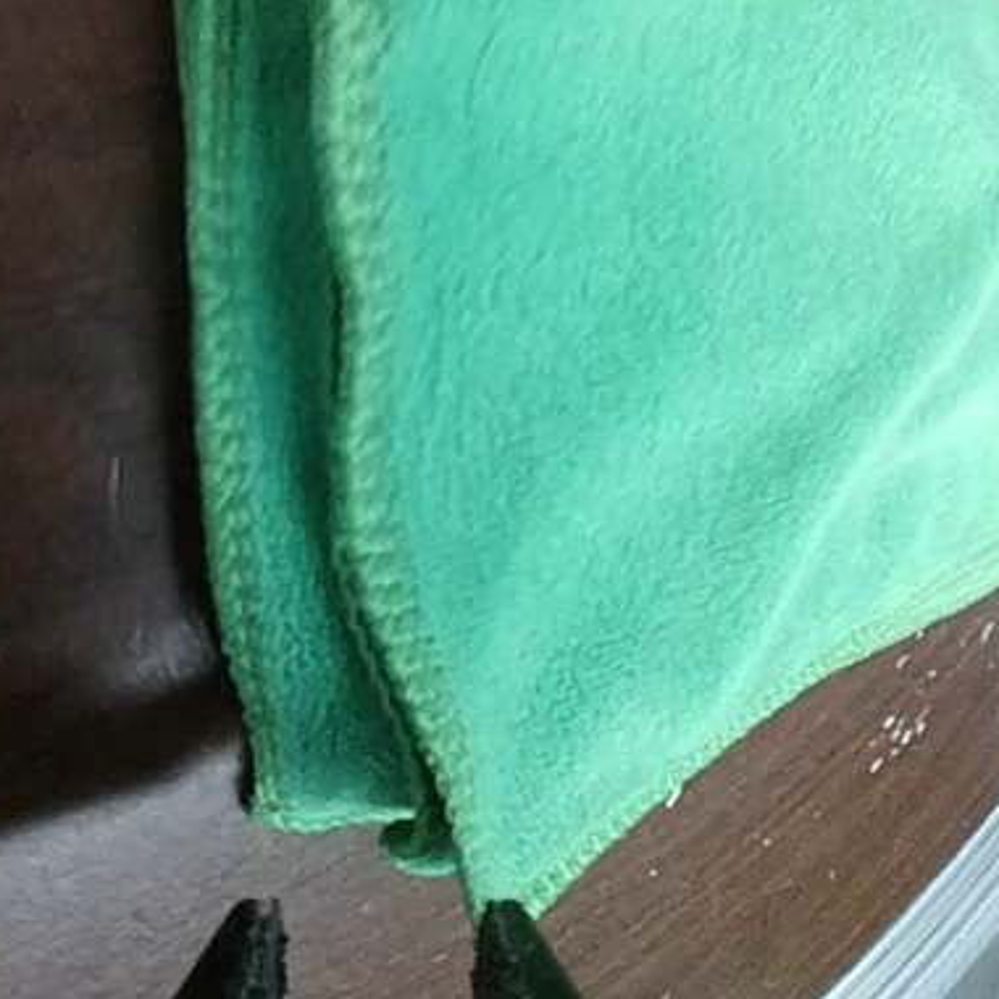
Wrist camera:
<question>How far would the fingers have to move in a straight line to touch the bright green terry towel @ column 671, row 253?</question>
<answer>Roughly 0.095 m</answer>
